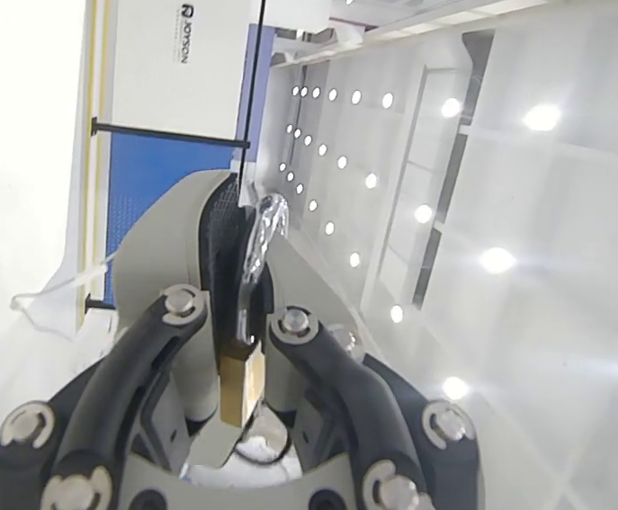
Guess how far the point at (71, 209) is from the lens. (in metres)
Approximately 2.937 metres.
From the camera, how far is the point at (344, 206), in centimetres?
The depth is 1019.2 centimetres.
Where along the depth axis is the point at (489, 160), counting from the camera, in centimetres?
665.6 centimetres.
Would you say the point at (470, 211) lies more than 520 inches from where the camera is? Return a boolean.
False
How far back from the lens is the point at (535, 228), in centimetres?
Depth: 603.7 centimetres.
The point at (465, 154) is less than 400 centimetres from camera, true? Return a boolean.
False
